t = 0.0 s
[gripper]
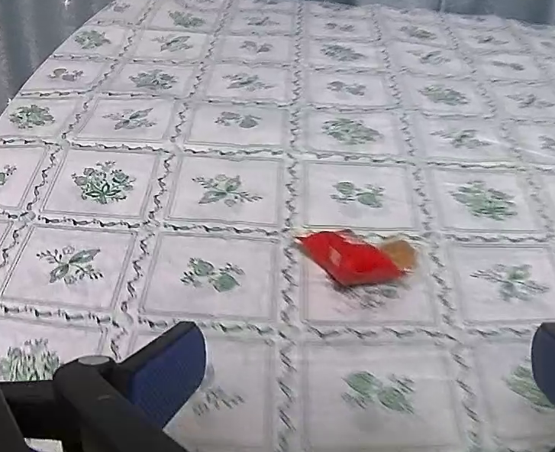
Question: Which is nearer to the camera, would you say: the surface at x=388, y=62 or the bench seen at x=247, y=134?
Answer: The bench seen at x=247, y=134.

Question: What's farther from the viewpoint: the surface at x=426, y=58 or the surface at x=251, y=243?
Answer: The surface at x=426, y=58.

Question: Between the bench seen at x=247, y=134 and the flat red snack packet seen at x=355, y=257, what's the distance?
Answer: 18.1 centimetres.

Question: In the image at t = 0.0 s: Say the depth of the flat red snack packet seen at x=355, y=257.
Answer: 35.0 centimetres.

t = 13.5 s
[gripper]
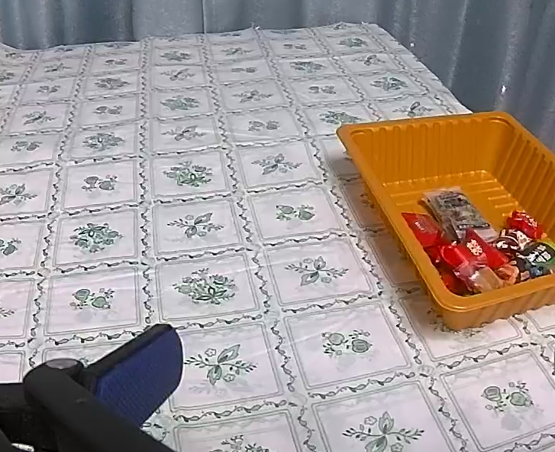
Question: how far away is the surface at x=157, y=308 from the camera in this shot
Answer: 47.5 centimetres.

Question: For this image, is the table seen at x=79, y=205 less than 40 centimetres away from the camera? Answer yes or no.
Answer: No.

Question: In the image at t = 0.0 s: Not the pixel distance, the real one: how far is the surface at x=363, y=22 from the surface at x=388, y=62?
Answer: 13.4 centimetres.

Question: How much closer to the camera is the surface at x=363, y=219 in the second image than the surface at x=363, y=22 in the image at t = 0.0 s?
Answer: 14.3 centimetres.

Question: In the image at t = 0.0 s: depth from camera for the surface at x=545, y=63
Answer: 63.9 centimetres.

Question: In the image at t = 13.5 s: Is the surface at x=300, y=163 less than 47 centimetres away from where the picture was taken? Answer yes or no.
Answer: No.

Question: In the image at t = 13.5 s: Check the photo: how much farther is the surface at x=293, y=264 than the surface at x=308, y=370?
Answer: 9.4 centimetres.

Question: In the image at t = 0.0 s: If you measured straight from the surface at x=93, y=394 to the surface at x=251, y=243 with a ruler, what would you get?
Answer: 30.8 centimetres.

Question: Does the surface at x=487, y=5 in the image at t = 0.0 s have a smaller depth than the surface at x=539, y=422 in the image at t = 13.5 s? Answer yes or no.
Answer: No.

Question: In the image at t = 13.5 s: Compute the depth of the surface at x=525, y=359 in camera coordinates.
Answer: 42.3 centimetres.

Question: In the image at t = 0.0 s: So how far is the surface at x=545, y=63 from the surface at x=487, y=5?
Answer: 23.0 centimetres.

